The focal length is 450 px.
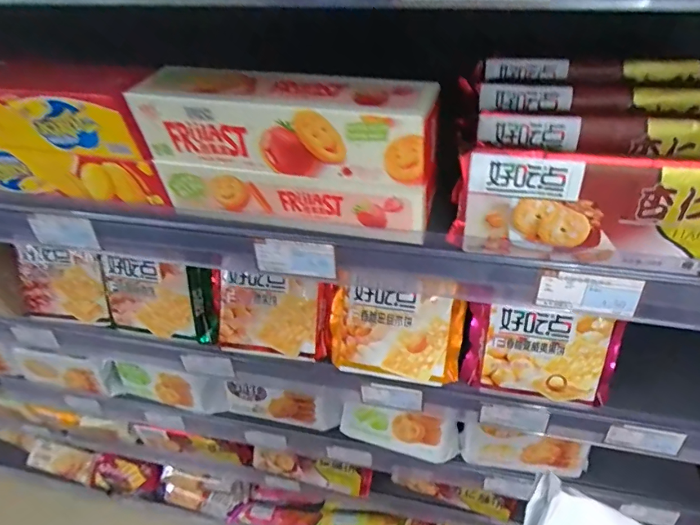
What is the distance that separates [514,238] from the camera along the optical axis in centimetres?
33.5

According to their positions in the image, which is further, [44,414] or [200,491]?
[200,491]

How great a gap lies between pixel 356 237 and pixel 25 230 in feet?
1.093

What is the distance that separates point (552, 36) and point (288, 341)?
1.525 ft

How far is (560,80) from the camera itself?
406 millimetres

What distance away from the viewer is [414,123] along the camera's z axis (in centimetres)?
29.0

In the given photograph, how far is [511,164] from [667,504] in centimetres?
59.1

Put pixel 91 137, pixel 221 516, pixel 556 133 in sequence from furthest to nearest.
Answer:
pixel 221 516 → pixel 91 137 → pixel 556 133

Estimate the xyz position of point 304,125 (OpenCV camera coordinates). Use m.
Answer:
(-0.031, -0.095, 0.316)

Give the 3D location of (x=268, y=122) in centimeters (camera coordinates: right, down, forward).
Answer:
(-5.7, -10.0, 32.6)

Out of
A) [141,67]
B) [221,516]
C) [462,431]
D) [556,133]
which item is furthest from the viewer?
[221,516]

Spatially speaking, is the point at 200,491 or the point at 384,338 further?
the point at 200,491

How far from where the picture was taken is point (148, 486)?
1.083 meters

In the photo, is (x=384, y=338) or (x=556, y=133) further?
(x=384, y=338)

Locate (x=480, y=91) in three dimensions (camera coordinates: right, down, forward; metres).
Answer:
(0.113, -0.148, 0.380)

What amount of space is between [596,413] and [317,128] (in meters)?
0.416

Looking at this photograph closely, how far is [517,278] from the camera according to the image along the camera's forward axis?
1.163 feet

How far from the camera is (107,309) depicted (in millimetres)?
603

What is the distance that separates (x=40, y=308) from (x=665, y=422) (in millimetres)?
764

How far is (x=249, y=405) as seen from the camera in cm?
73.2

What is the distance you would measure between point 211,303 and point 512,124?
0.409 m

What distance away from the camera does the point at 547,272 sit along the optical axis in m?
0.341

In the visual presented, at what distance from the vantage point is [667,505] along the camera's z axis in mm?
588
